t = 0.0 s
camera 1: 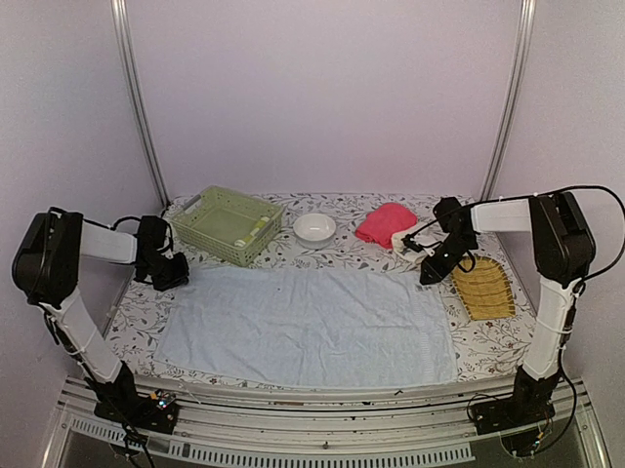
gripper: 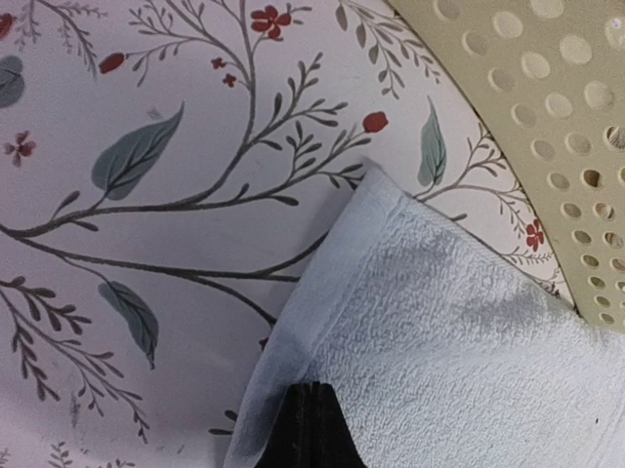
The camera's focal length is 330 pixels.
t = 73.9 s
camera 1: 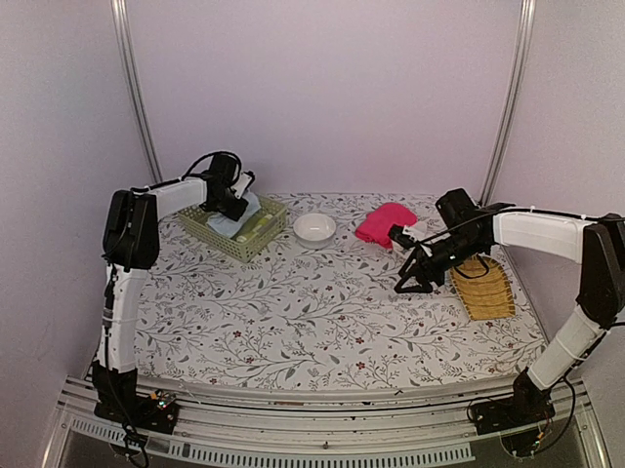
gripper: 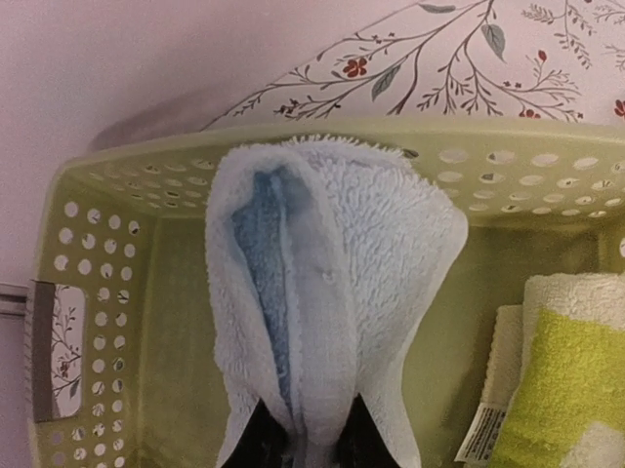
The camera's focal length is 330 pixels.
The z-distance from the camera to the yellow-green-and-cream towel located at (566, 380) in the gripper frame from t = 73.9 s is 8.2 cm.
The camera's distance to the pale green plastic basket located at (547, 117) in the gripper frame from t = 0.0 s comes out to 8.5 cm.
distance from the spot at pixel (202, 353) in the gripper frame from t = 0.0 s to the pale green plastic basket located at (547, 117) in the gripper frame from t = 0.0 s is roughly 13.0 cm
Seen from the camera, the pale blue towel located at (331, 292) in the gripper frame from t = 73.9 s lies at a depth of 7.4 cm.
